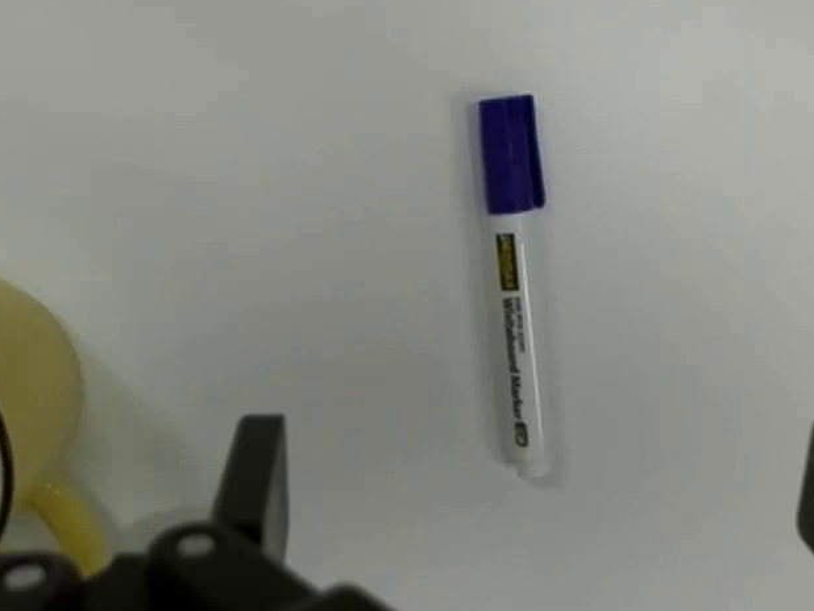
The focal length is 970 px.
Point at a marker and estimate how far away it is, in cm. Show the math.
Location: (514, 179)
Edge pixels: (507, 96), (534, 477)
Span in pixels = √((534 - 507)² + (477 - 96)²) = 382 px
Physical span ≈ 12.9 cm
Distance from the camera = focal length × physical span / span in pixels = 970 × 12.9 / 382 = 32.8 cm
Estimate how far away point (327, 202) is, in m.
0.33
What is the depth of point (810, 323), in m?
0.34
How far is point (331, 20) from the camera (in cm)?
31.4
